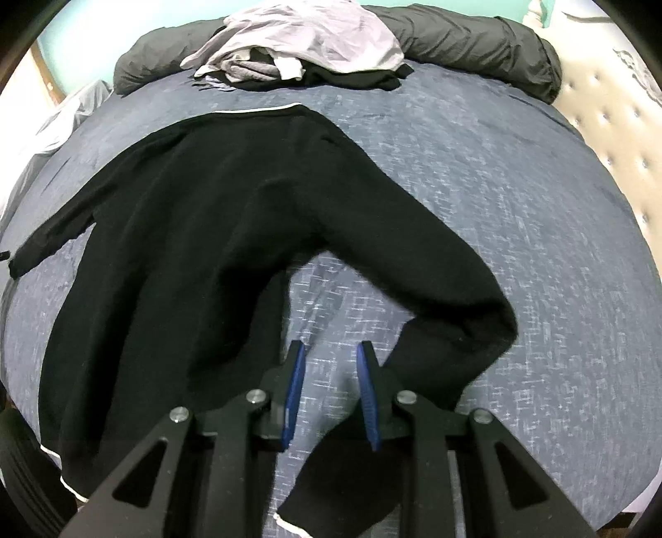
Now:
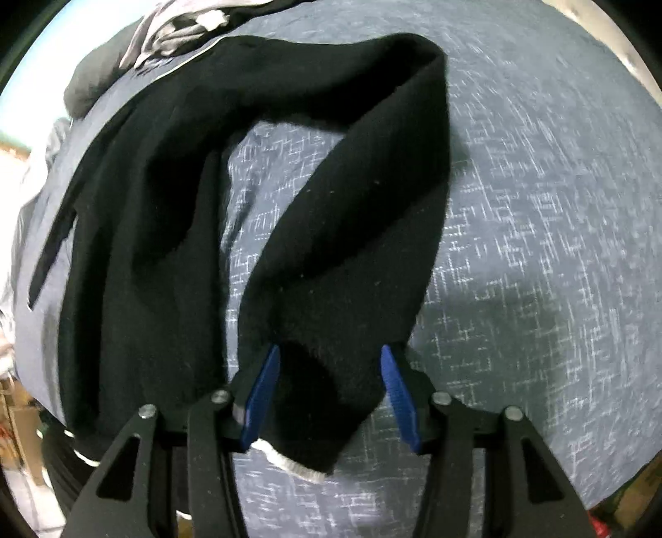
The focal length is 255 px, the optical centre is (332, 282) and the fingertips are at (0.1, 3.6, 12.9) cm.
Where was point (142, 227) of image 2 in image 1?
[204, 333]
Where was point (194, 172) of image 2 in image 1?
[258, 286]
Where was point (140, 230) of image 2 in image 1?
[202, 335]
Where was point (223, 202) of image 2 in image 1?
[283, 330]
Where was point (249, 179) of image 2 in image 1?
[313, 322]
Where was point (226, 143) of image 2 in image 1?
[290, 262]
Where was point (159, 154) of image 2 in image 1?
[236, 262]
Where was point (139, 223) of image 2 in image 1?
[201, 327]
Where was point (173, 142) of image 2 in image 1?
[253, 254]
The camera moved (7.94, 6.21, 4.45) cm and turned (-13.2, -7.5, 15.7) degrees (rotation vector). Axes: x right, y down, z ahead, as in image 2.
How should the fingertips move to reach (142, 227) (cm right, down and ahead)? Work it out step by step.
In image 1: (204, 333)
Lens distortion: too large to triangulate
Depth ≈ 15.6 cm
Right of the camera ≈ -15.0 cm
Down from the camera ≈ -4.3 cm
Offset = (right, down, depth) − fingertips = (-15.0, -4.3, 15.6) − (0.1, 3.6, 12.9) = (-15.1, -7.9, 2.7) cm
Between the fingers? no
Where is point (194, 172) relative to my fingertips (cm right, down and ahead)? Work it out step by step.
In image 1: (258, 286)
Lens distortion: too large to triangulate
Depth ≈ 18.4 cm
Right of the camera ≈ -12.1 cm
Down from the camera ≈ -9.6 cm
Offset = (right, down, depth) − fingertips = (-12.1, -9.6, 18.4) − (0.1, 3.6, 12.9) = (-12.2, -13.2, 5.5) cm
Between the fingers? no
